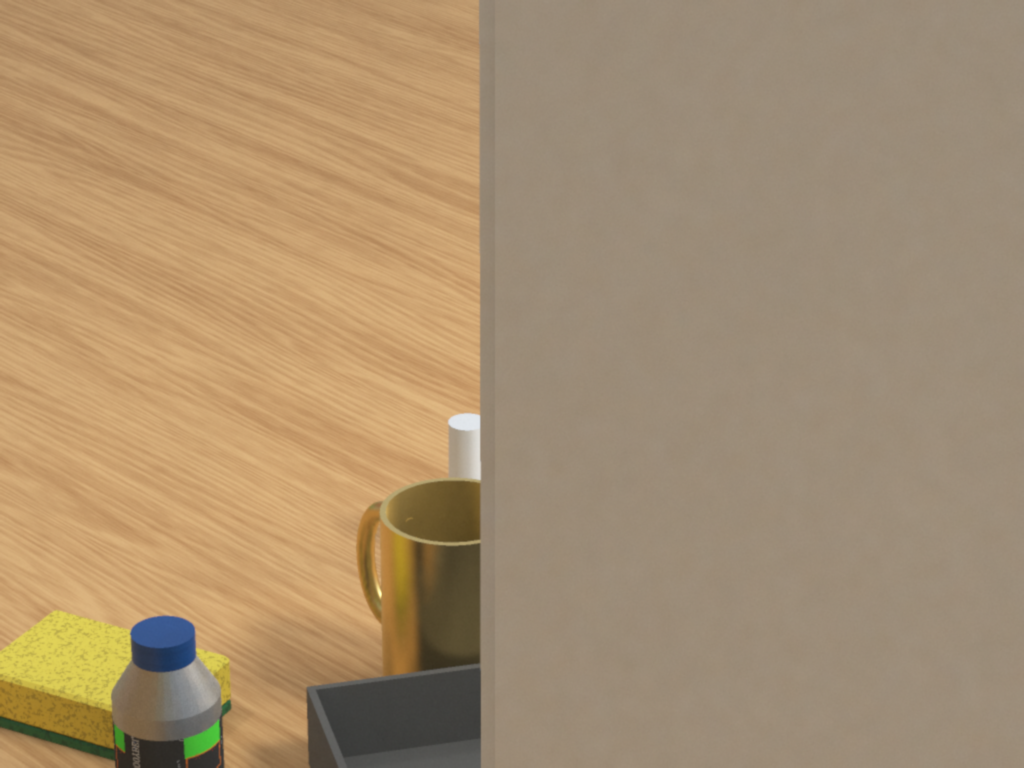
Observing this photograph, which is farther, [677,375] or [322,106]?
[322,106]

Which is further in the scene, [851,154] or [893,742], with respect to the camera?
[893,742]

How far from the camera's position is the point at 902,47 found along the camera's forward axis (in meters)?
0.90

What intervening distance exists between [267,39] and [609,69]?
63.20 inches

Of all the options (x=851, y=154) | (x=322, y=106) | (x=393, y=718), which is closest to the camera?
(x=851, y=154)

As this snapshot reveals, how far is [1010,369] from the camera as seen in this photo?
92.9cm

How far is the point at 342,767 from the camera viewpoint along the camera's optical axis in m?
1.41

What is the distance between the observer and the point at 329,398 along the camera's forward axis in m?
1.87

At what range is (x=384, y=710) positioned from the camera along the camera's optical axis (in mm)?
1486

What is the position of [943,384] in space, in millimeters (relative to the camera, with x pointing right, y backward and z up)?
(134, -937, 0)

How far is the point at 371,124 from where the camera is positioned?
2.32m

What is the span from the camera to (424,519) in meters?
1.54

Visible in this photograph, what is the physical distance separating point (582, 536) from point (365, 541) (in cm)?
57.3

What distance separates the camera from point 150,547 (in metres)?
1.70

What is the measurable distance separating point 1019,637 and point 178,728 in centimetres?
53.4

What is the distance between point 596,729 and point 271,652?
23.09 inches

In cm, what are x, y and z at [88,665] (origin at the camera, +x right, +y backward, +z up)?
(-21.3, -151.6, -14.2)

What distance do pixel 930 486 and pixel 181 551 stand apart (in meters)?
0.81

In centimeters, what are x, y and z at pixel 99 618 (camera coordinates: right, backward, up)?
(-22.2, -162.3, -12.6)

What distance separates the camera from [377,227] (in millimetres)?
2128

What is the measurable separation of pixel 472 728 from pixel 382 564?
9.3 centimetres

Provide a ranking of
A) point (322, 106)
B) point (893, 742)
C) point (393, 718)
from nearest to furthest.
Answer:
point (893, 742) < point (393, 718) < point (322, 106)
